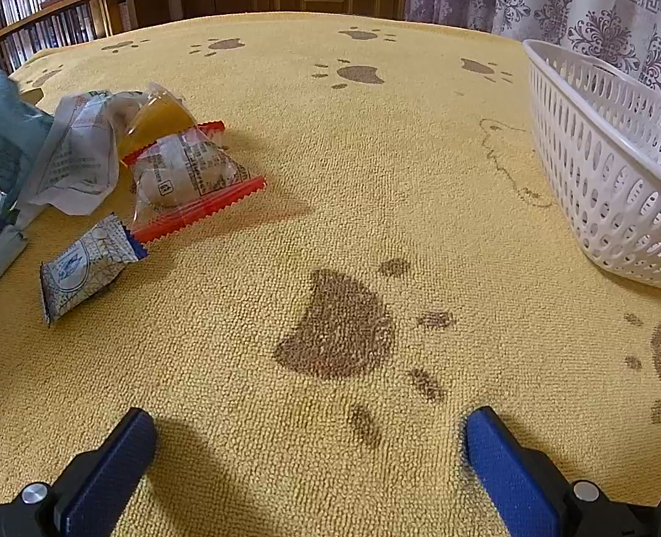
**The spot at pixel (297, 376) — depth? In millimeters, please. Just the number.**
119

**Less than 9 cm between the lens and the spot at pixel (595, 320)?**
no

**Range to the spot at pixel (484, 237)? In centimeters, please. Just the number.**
16.6

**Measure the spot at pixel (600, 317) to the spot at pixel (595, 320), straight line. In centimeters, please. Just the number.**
0.5

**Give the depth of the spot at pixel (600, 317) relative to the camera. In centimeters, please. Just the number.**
14.0

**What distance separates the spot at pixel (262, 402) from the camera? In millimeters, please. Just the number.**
113

